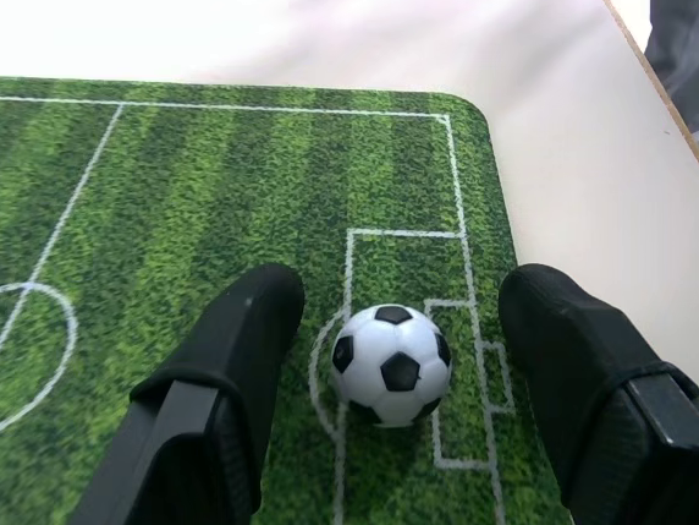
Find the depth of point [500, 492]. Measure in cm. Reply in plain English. Looking through the camera, point [500, 492] is about 8.7cm away.
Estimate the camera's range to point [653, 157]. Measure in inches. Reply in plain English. The distance between the lens and point [653, 157] is 5.5in.
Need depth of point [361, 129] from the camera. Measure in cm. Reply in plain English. Point [361, 129] sits 14.7cm from the camera.
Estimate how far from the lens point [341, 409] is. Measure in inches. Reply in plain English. Relative to the camera, point [341, 409] sits at a depth of 3.8in.
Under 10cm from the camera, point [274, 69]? No
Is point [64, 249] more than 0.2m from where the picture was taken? No
